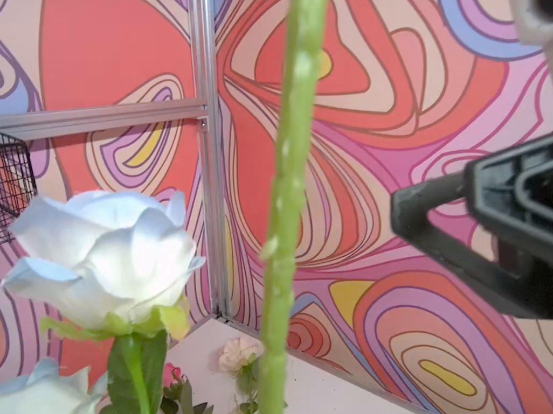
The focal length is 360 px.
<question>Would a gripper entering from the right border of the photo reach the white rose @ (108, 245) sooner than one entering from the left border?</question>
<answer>No.</answer>
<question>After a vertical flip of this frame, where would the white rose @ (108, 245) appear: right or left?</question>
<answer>Left.</answer>
